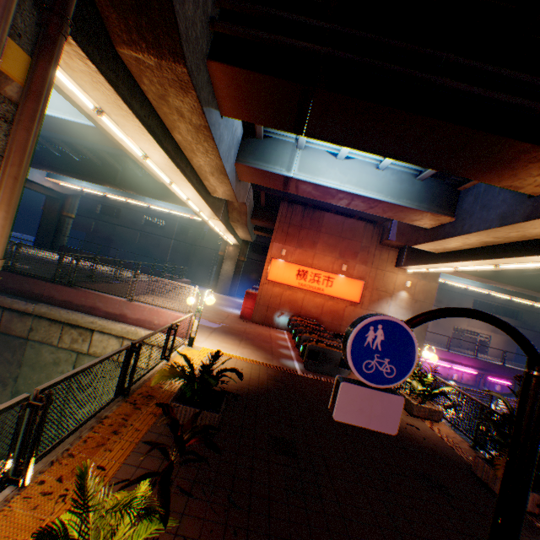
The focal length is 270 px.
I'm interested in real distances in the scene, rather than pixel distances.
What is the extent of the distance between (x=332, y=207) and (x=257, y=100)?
13.2 meters

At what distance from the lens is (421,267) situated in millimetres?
16375

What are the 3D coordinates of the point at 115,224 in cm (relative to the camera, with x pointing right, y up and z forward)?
(-2494, 741, 4350)

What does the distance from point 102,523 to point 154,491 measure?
183 centimetres

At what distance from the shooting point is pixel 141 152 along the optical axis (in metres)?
8.68

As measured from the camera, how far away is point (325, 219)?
19.2 m

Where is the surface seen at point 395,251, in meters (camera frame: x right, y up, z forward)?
(8.90, 1.29, 19.17)

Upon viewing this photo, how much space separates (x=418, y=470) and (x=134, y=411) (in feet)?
20.3

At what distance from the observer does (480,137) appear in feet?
20.7

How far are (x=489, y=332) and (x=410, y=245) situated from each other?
42.9 metres

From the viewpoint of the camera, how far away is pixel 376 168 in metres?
11.4

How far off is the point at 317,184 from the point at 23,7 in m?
9.97

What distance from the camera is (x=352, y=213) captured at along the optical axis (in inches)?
759

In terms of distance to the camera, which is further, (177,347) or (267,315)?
(267,315)

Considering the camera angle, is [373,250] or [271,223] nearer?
[373,250]

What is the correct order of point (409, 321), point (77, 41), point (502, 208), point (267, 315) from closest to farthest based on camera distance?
point (409, 321)
point (77, 41)
point (502, 208)
point (267, 315)

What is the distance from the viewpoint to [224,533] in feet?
11.2

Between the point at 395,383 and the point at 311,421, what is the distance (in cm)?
566

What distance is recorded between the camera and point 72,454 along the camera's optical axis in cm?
402

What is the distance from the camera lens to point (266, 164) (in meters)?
11.5

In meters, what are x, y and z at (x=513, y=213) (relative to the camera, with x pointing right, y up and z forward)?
(7.77, 1.79, 8.62)

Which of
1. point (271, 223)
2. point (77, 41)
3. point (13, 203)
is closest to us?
point (13, 203)

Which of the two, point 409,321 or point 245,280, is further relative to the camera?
point 245,280
